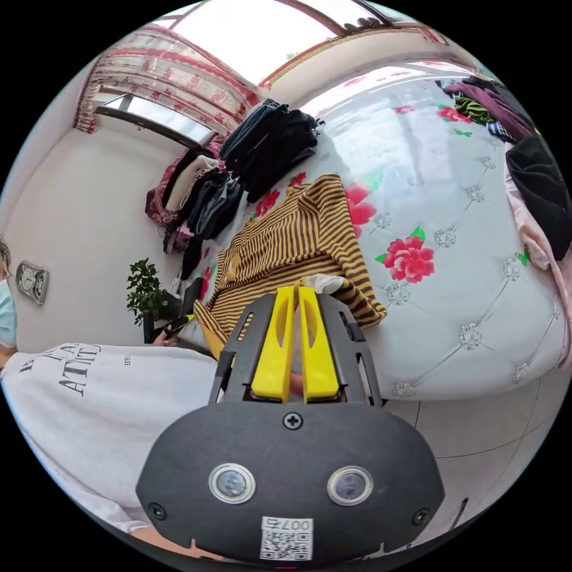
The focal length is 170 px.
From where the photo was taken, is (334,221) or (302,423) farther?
(334,221)

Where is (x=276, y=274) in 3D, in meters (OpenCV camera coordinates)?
(-0.029, -0.045, 0.430)

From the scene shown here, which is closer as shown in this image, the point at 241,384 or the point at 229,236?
the point at 241,384

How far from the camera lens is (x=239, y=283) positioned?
550mm

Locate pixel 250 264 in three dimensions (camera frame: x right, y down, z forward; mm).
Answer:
(-120, -90, 533)

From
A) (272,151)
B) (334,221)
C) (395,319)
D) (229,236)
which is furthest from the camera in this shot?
(229,236)

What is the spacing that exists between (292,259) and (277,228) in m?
0.136

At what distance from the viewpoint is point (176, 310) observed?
1.025 metres

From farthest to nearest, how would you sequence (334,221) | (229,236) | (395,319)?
(229,236) → (334,221) → (395,319)

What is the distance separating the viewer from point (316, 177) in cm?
45.0

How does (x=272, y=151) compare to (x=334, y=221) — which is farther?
(x=272, y=151)

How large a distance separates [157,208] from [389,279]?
180.5 cm

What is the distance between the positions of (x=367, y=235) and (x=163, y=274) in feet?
5.572

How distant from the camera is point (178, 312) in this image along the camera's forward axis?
103.9 cm

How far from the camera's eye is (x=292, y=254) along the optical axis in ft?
1.285

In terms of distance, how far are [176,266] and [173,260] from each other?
67 millimetres

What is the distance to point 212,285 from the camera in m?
0.759

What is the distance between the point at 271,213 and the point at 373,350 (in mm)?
516

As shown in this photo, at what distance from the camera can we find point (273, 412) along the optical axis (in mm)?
47

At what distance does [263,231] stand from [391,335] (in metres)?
0.498

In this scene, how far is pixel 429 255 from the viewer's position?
0.649 feet

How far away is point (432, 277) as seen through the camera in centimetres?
18.9

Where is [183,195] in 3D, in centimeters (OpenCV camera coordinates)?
(-56.2, -52.1, 71.1)
